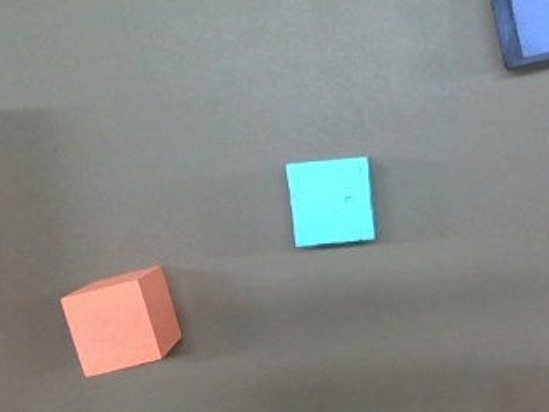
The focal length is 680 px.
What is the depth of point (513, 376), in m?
0.569
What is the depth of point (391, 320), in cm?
55.9
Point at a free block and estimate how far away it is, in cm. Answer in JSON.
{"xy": [546, 4], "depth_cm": 45.9}
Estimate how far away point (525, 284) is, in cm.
55.6
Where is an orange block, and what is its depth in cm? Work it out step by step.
Location: (120, 317)
Edges: (71, 337), (173, 307)
Apparent size = √((173 − 71)² + (337 − 307)²) = 106 px
Physical size ≈ 7.8 cm
Depth = focal length × physical size / apparent size = 680 × 7.8 / 106 = 50.0 cm
